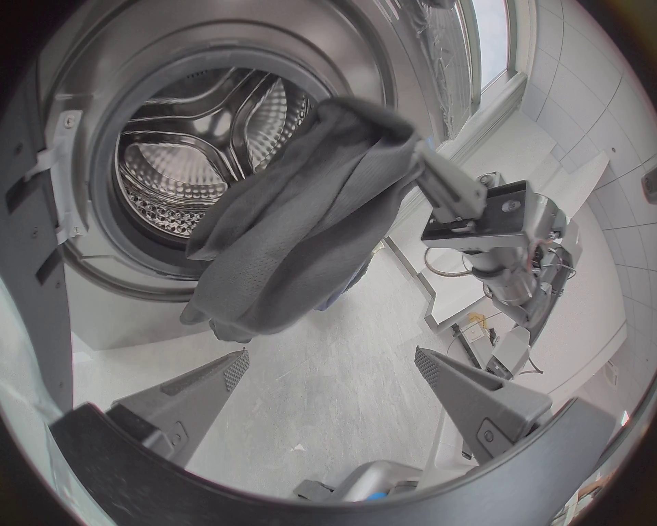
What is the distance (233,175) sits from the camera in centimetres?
43.3

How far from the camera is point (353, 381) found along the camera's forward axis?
0.679m

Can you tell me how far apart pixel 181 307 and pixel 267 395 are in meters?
0.371

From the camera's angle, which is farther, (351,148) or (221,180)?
(221,180)

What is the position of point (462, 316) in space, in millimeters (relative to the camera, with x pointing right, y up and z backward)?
(1315, -531, -1446)

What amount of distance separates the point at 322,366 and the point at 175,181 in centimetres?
77.6

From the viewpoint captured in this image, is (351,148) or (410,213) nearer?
(351,148)

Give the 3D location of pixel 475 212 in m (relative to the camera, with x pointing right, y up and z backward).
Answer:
(0.108, 0.037, -0.104)

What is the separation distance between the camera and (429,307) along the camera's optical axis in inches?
75.83

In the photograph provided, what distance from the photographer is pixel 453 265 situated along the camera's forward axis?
6.723ft

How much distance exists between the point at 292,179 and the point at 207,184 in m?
0.471

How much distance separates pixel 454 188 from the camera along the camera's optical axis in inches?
4.03

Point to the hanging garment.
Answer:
(307, 226)

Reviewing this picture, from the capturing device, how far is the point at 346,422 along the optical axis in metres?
0.525

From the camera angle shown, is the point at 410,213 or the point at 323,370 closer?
the point at 323,370

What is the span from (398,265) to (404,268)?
18.5cm

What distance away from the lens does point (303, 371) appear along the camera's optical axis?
580 millimetres

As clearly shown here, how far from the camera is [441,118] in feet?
0.701
